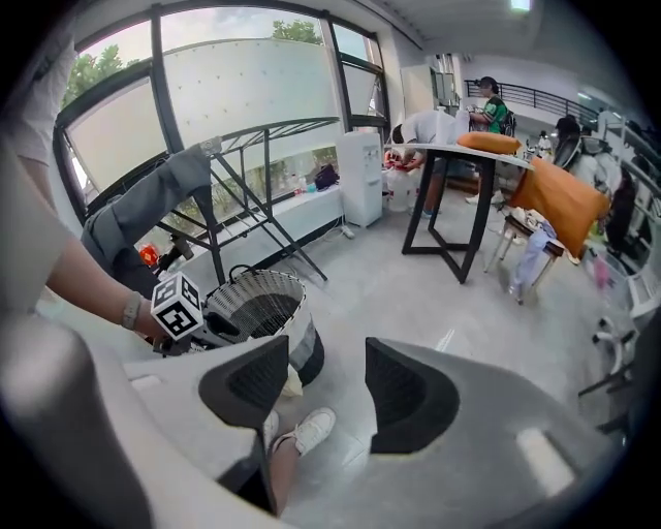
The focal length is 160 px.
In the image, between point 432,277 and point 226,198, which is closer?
point 432,277

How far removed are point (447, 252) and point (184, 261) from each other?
1.811 m

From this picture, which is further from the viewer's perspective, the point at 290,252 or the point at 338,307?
the point at 290,252

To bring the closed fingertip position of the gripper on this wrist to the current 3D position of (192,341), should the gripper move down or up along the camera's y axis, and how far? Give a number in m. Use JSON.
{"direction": "down", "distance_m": 0.084}

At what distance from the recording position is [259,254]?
1137mm

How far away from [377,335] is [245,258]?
996 mm

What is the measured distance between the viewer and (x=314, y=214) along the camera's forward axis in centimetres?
131.7

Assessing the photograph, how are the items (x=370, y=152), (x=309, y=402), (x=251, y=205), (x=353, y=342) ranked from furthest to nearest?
(x=251, y=205), (x=370, y=152), (x=353, y=342), (x=309, y=402)

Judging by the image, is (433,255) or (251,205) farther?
(251,205)

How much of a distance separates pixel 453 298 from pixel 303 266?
1026 mm

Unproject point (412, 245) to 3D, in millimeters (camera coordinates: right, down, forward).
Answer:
(679, -137, 1142)

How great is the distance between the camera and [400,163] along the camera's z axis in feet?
4.791

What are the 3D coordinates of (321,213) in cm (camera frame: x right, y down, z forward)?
(-4.6, -44.4, 136.4)

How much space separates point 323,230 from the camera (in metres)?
1.472

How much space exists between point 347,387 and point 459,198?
2.587 metres

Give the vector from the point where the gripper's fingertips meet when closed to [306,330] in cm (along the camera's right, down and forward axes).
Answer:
(-6.0, 16.6, 37.5)

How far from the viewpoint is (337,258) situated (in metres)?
1.176

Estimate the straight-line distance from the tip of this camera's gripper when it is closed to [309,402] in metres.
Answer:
0.671

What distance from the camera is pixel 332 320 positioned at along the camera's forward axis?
80.3cm

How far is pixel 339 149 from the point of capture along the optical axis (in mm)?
1118

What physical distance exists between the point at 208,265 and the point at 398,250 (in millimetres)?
1358

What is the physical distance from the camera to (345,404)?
0.493m

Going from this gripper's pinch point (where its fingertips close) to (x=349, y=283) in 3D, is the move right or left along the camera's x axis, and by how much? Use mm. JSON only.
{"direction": "right", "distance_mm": 151}

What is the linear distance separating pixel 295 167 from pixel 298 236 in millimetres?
715

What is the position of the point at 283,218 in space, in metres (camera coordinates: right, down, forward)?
(-0.330, -0.337, 1.143)

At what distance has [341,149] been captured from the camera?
1103 millimetres

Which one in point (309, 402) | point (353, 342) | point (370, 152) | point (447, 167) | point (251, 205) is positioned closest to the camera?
point (309, 402)
